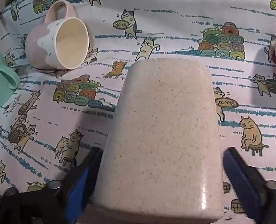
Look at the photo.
In three-dimensional space, how far apart are the spot at column 147, row 42 and the spot at column 210, row 148?
=> The straight-line distance between the spot at column 147, row 42 and the spot at column 210, row 148 is 23.0 cm.
depth of the speckled beige cup at pixel column 161, row 136
=> The estimated depth of the speckled beige cup at pixel column 161, row 136 from the camera is 8.5 cm.
Need depth of the spot at column 163, row 129 from the camera.
=> Measured from the camera, the spot at column 163, row 129 is 8.7 cm away.
Find out if the spot at column 45, row 13 is farther than 60 cm from the camera
Write 1 for yes and 0 for no.
=> 0
distance camera the spot at column 84, row 125
=> The range from the camera to the spot at column 84, row 125 is 18.5 cm.
depth of the spot at column 168, row 26
=> From the viewpoint of this photo, the spot at column 168, row 26 is 23.8 cm away.
depth of the spot at column 210, row 148
=> The spot at column 210, row 148 is at a depth of 8.0 cm.
